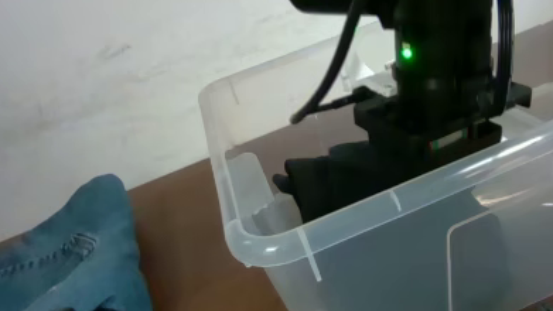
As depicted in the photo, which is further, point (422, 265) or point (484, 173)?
point (422, 265)

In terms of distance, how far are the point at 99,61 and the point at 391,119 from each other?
40.7 centimetres

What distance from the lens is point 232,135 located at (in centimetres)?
44.0

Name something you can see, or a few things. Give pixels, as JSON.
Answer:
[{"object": "garment", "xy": [68, 266]}]

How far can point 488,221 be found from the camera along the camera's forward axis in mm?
234

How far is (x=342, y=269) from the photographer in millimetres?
219

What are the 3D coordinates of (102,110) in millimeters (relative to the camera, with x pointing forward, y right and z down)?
(588, -214, -55)

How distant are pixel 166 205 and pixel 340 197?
1.066ft

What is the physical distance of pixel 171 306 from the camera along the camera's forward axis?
392mm

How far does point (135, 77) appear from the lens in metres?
0.581

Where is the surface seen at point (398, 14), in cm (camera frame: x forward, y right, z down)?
(26.1, 7.0, -8.1)

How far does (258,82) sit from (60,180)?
33.1cm

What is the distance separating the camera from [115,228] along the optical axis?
0.443 meters

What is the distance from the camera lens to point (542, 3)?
0.460m

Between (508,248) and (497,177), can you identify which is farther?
(508,248)

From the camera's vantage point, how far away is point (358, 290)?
230 mm
